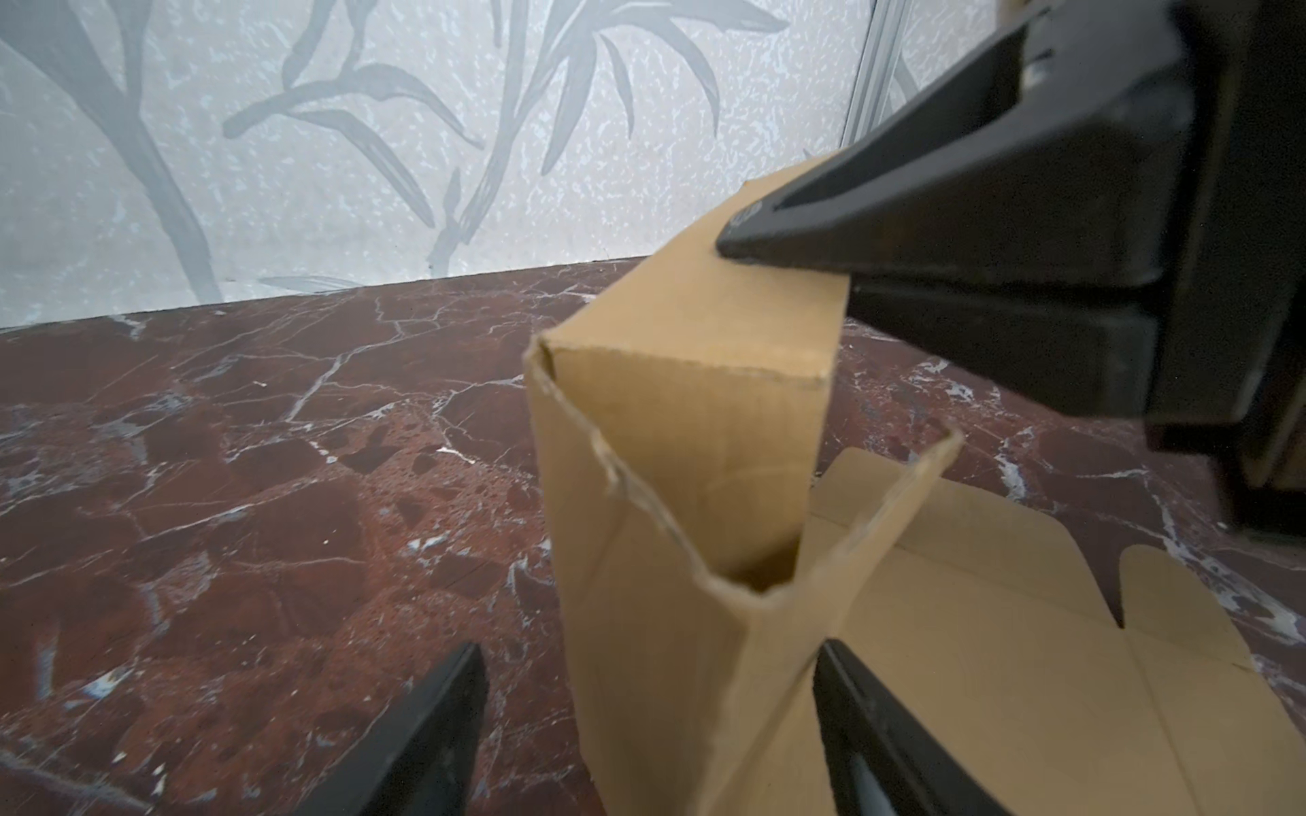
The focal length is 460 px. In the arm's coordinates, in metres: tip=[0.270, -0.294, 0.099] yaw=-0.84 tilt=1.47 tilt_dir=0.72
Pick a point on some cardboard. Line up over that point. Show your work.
Cardboard: pixel (705, 423)
Spot straight below the gripper: below the picture
Offset right in the picture ≈ 0.005 m
Offset up in the picture ≈ 0.009 m
Picture right, in the arm's axes = (cos(yaw), sin(yaw)) = (cos(-0.84), sin(-0.84)) = (0.667, -0.745)
Picture up, in the arm's axes = (-sin(yaw), cos(yaw)) = (0.745, 0.667)
Move = offset right × picture right + offset up × picture up = 0.005 × (0.667, -0.745) + 0.009 × (0.745, 0.667) = (0.010, 0.002) m
Target = tip + move = (0.270, -0.294) + (0.010, 0.002) = (0.280, -0.292) m
Length of the move = √(0.010² + 0.002²) = 0.010 m
Lined up already (within 0.02 m)? 0.010 < 0.02, so yes
